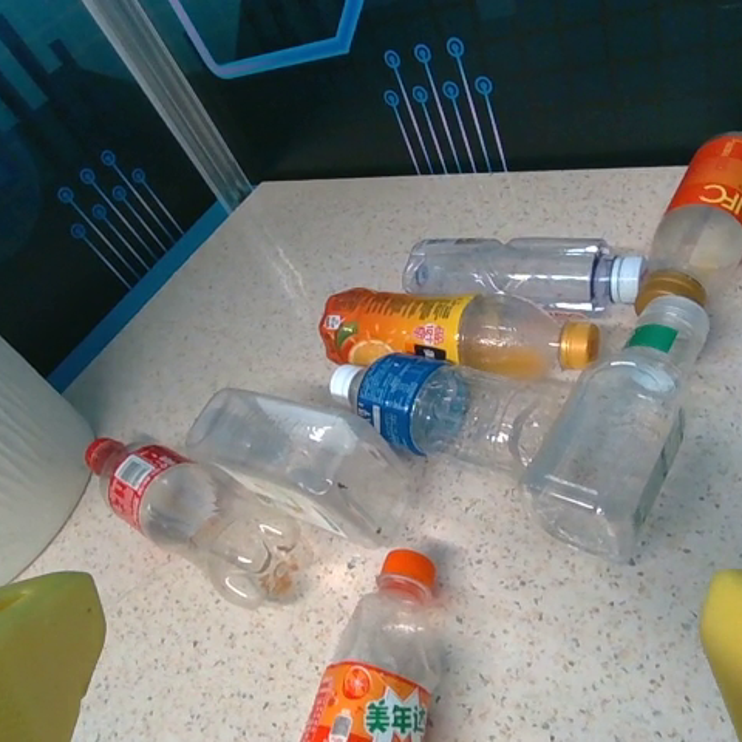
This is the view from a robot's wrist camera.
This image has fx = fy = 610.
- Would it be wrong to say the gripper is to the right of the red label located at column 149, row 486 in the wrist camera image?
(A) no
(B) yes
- A
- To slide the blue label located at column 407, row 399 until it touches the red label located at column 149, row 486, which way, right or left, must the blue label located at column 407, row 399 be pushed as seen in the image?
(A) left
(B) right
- A
